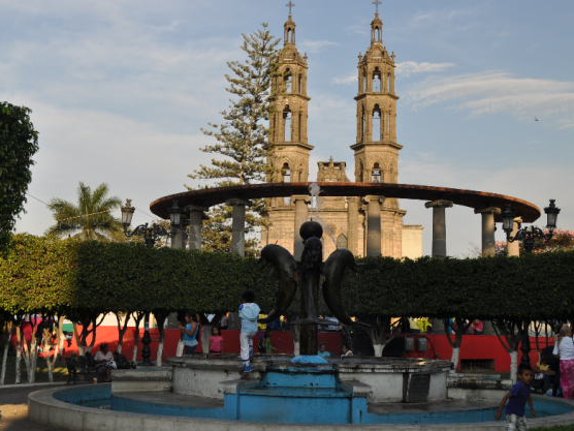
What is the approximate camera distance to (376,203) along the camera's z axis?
106 ft

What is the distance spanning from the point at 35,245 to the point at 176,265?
4791 millimetres

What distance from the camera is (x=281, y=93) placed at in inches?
1789

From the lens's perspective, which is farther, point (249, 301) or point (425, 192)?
point (425, 192)

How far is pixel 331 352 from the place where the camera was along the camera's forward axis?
24552 mm

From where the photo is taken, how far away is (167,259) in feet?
67.4

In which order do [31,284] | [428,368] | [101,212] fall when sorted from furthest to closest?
1. [101,212]
2. [31,284]
3. [428,368]

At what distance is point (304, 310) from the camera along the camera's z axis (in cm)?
1107

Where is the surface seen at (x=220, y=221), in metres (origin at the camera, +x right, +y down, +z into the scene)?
(-4.48, 0.42, 43.09)

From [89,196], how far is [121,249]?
31728mm

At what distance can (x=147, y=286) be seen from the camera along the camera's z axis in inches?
782

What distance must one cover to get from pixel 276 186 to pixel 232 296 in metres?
10.1

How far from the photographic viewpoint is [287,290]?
11.2m

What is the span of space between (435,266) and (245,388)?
39.2ft

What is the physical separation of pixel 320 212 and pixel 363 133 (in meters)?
8.94

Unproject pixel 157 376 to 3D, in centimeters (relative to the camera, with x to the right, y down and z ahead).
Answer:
(-241, 299, 1191)

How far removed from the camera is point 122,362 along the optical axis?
1758cm

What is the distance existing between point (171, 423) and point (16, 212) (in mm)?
10114

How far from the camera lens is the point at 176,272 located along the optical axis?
68.0ft

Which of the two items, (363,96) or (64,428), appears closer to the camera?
(64,428)

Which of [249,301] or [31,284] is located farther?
[31,284]

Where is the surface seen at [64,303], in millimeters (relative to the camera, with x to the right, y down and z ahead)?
(-6011, 2371, 17321)

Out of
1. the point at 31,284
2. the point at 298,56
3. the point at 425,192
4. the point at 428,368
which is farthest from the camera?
the point at 298,56
